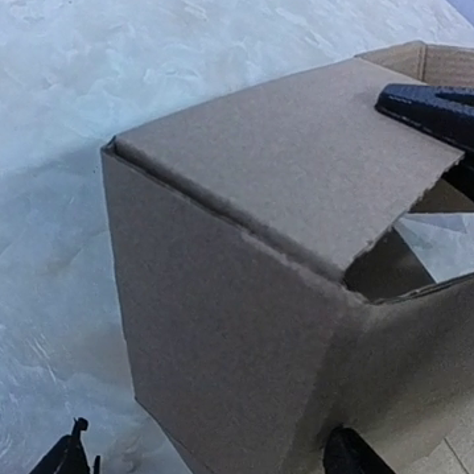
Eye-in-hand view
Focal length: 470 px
Query: How far left or right should I steer the arm to line up with the box near column 284, row 321?
Result: right 1.3 cm
Query: To line the tool tip up with the box near column 284, row 321, do you move up or down in the image?
Result: up
Query: Depth to the box near column 284, row 321, please.
Result: 7.7 cm
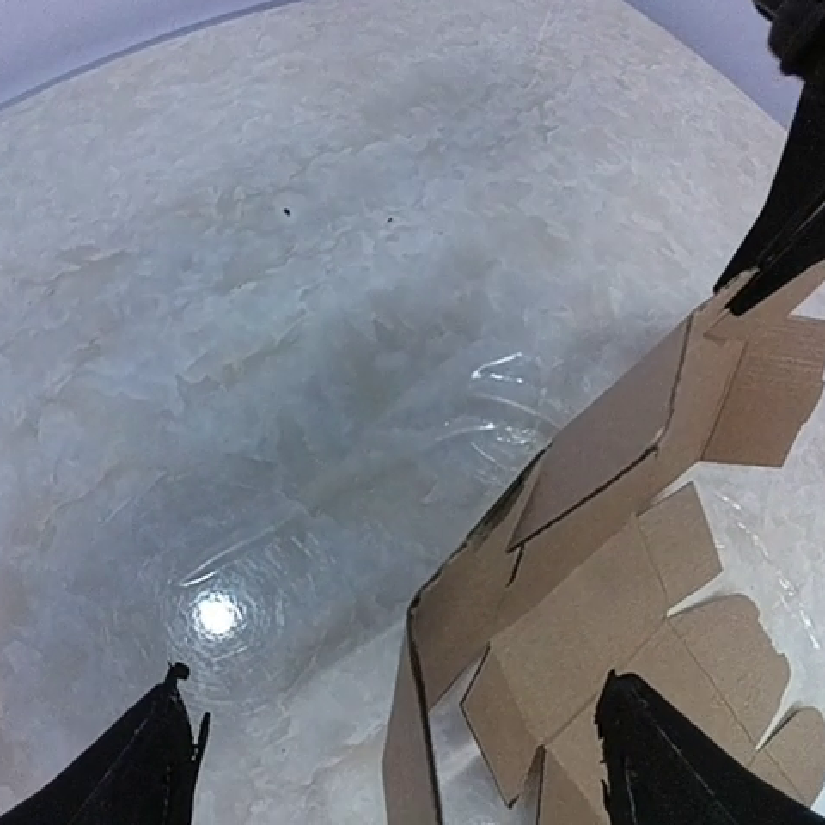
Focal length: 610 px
Query: How far left or right should I steer the arm to line up with the paper box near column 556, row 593?
Result: right 7.9 cm
Query: Depth to the paper box, please.
Result: 27.2 cm
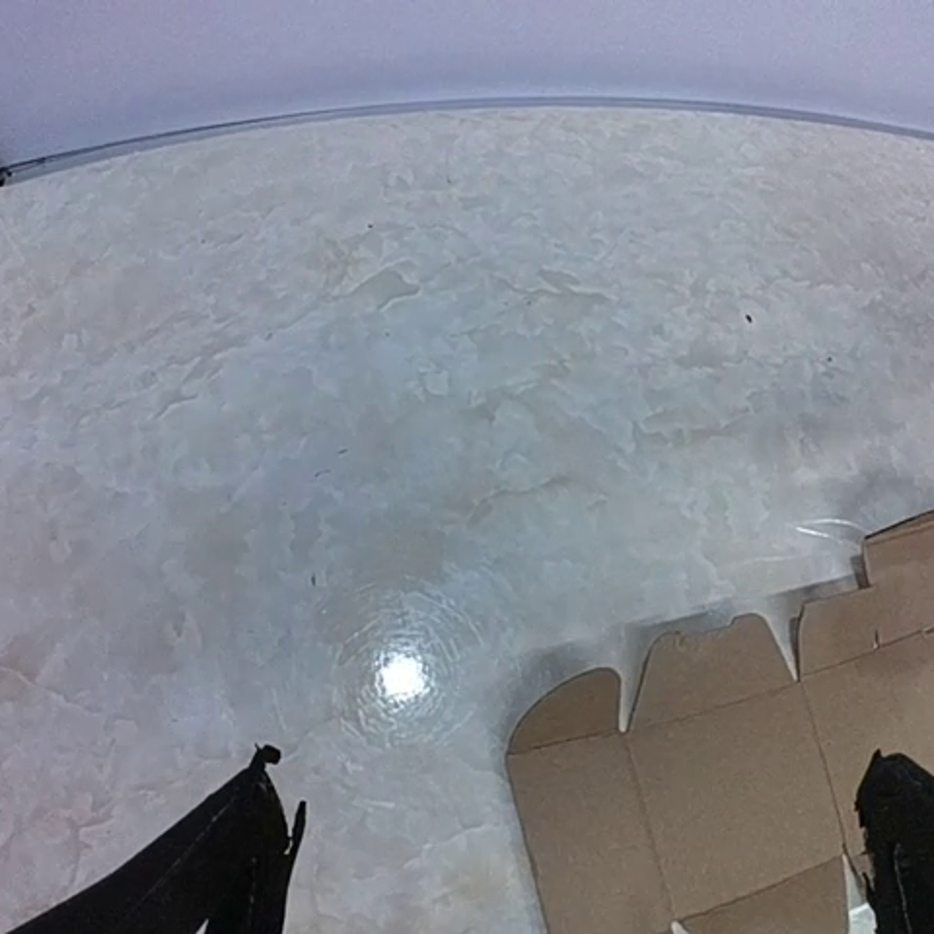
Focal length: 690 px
Query: How far left or right should I steer the arm to line up with the box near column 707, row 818?
Result: right 7.0 cm
Query: Depth to the box, please.
Result: 30.4 cm
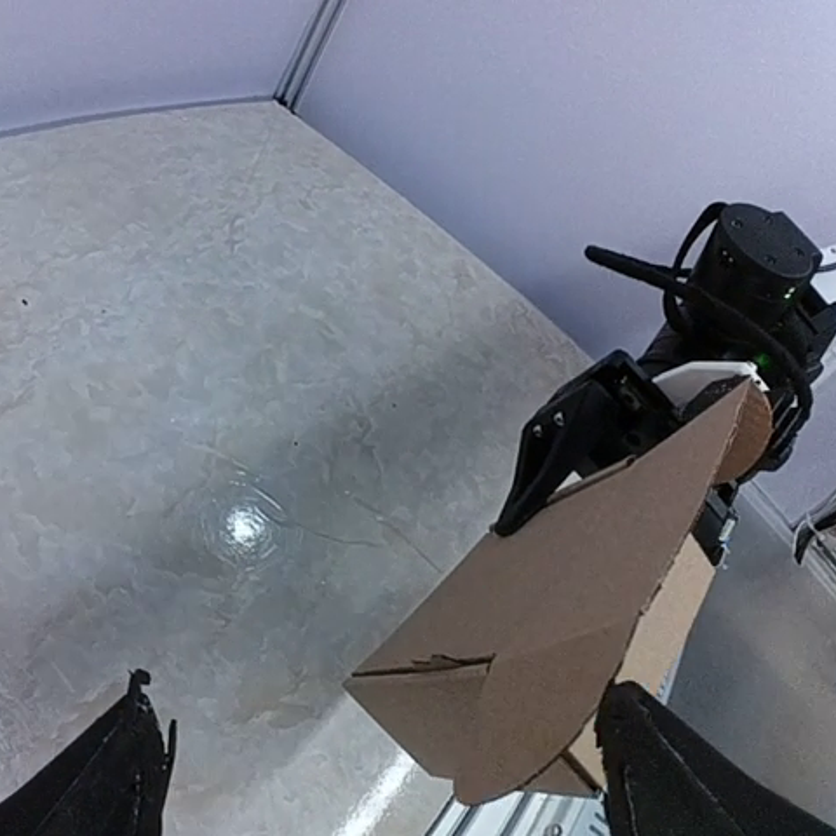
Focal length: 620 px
Query: How far left or right should I steer the arm to line up with the box near column 488, row 680?
Result: right 3.0 cm
Query: Depth to the box near column 488, row 680, please.
Result: 15.4 cm
